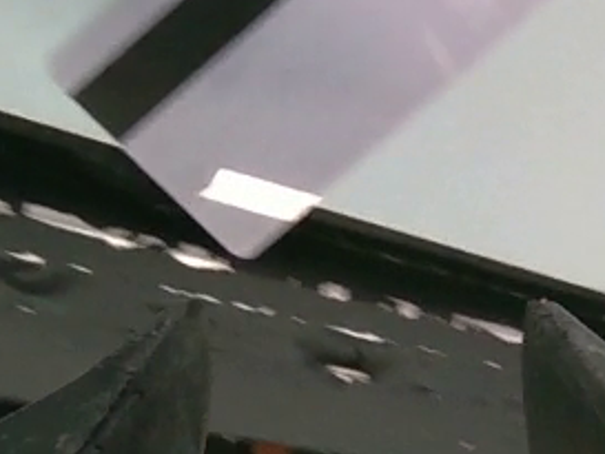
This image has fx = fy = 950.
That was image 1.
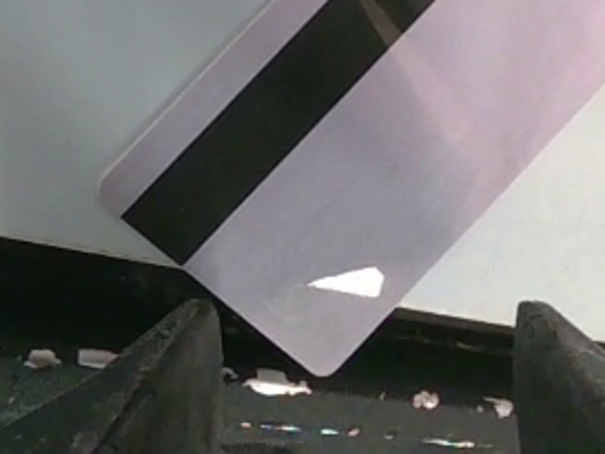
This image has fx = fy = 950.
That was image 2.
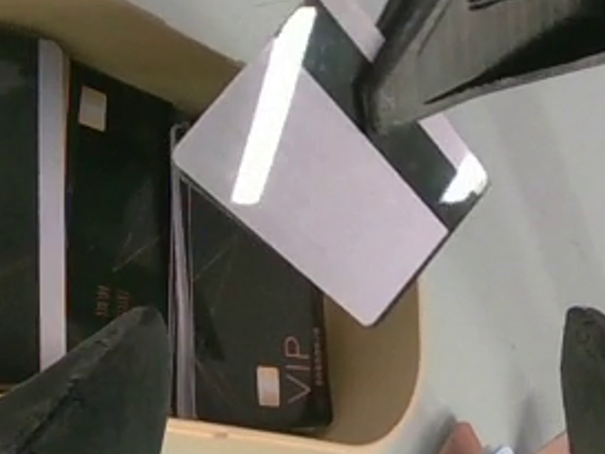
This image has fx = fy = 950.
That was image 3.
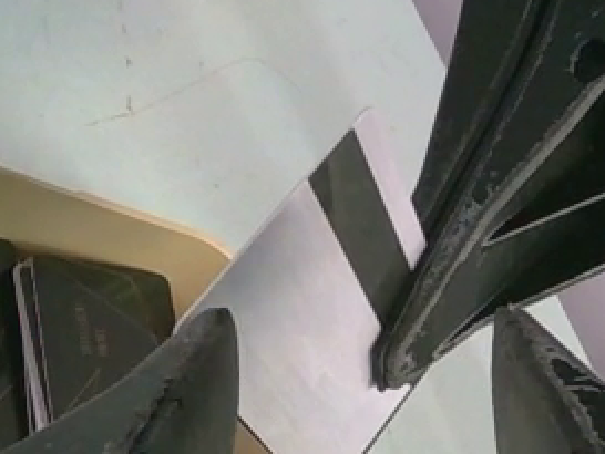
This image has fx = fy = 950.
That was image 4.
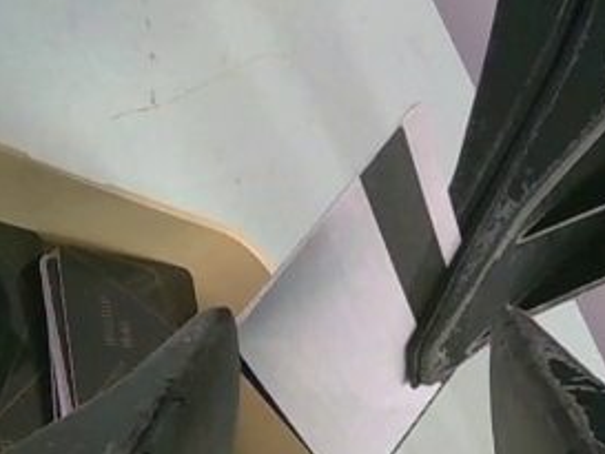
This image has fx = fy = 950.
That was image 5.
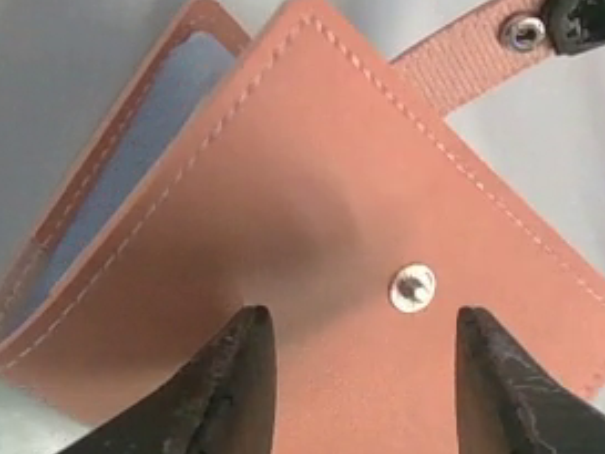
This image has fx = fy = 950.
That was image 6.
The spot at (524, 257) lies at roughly 7 inches from the camera.
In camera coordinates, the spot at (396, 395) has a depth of 7 inches.
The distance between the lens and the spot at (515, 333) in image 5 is 5 inches.
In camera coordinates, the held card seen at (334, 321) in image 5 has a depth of 7 inches.
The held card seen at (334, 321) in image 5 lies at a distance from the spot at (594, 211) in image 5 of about 3 inches.
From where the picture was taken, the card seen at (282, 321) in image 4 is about 7 inches away.
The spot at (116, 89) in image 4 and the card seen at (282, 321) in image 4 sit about 8 inches from each other.
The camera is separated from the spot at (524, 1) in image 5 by 8 inches.
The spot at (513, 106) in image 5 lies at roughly 8 inches from the camera.
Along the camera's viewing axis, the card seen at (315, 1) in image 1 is 7 inches out.
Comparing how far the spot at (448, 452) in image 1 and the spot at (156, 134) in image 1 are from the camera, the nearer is the spot at (156, 134) in image 1.
